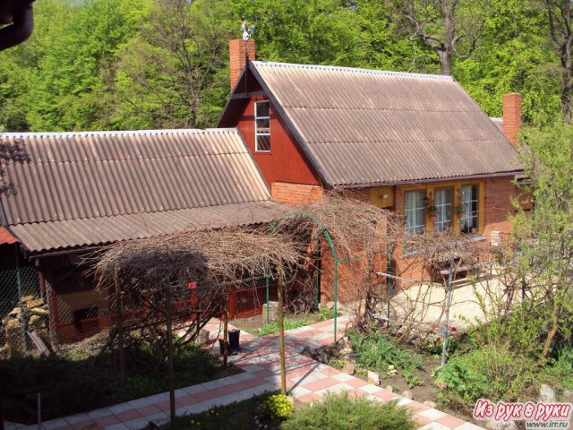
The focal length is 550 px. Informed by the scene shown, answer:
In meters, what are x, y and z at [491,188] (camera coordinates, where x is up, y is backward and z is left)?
(0.87, -18.12, -6.72)

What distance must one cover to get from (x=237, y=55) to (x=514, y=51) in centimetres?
1884

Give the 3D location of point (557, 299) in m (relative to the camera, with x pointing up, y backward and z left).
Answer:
(-1.38, -9.02, -4.43)

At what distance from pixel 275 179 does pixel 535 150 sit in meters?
7.65

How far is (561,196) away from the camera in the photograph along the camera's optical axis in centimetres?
924

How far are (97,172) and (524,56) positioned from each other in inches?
950

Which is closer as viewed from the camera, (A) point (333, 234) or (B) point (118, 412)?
(B) point (118, 412)

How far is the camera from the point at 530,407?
328 inches

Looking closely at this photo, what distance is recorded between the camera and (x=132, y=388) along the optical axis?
9438mm

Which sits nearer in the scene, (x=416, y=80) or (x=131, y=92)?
(x=416, y=80)

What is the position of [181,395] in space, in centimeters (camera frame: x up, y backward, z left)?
(-302, -924, 176)

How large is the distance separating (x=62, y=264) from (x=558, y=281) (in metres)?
9.52

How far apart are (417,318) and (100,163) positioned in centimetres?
884

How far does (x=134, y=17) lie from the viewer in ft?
109

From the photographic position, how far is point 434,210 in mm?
16500

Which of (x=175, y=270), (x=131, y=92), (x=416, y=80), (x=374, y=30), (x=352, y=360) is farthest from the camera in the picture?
(x=374, y=30)

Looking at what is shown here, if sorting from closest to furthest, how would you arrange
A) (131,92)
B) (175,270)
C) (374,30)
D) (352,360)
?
(175,270) → (352,360) → (131,92) → (374,30)

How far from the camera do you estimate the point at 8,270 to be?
1113cm

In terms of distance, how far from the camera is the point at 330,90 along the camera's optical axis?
56.1ft

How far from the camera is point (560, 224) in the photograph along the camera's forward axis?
29.2ft

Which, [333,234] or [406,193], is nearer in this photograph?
[333,234]

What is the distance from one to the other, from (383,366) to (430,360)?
1.08 m

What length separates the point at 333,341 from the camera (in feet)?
38.5
